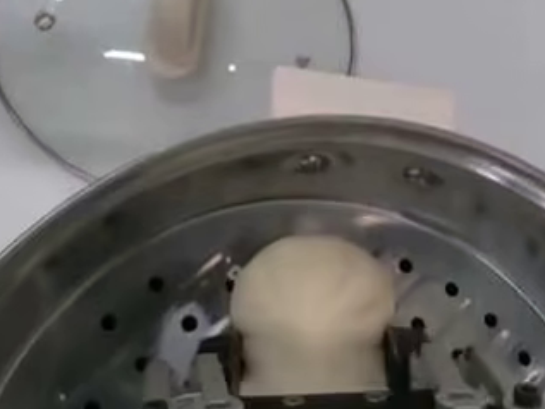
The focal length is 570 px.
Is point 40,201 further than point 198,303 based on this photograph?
Yes

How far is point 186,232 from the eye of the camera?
9.98 inches

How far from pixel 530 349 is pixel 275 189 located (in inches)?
5.36

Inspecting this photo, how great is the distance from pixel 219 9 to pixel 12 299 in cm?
32.2

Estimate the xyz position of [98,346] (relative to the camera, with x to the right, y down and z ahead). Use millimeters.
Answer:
(-75, 61, 244)

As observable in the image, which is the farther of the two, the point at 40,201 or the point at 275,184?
the point at 40,201

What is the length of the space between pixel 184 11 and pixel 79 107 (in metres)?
0.11

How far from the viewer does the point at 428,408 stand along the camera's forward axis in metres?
0.16

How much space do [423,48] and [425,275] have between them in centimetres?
29.0

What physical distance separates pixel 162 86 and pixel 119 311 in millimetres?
232

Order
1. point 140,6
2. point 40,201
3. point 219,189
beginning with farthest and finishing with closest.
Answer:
point 140,6 → point 40,201 → point 219,189

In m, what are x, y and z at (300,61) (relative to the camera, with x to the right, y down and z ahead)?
(0.023, -0.117, 0.466)

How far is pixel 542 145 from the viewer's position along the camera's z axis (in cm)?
47.1

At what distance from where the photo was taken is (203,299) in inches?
10.01

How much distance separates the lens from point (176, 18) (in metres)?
0.45

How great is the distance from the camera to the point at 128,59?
0.44m

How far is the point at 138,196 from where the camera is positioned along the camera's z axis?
0.24 metres

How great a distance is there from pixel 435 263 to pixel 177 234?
0.12 m

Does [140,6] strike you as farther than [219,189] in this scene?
Yes

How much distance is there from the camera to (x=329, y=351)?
21.8 cm

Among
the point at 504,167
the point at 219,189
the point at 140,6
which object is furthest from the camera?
the point at 140,6

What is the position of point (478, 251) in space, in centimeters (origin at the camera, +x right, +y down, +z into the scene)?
(9.6, 2.2, 26.0)

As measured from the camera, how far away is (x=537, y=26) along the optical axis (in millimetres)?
509
